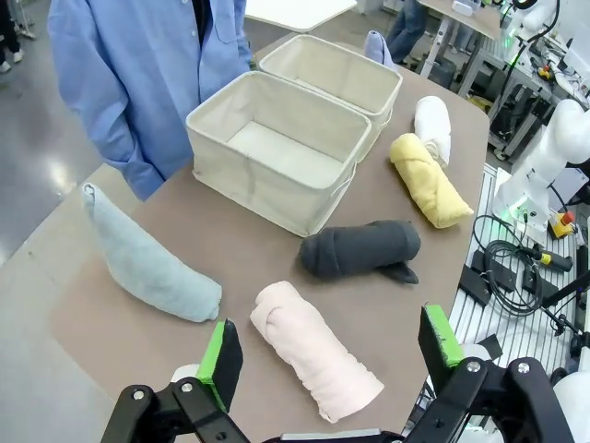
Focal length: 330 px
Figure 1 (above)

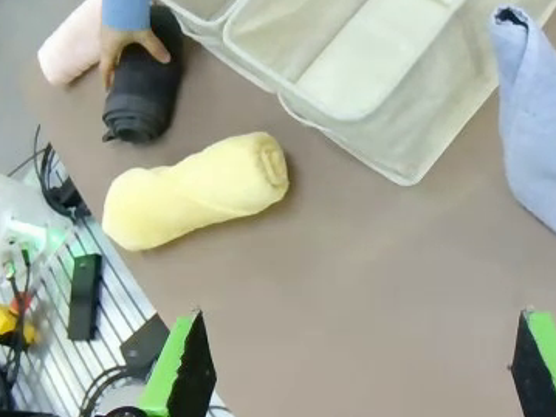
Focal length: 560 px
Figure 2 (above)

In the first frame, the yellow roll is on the right.
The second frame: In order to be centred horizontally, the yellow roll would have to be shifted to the right.
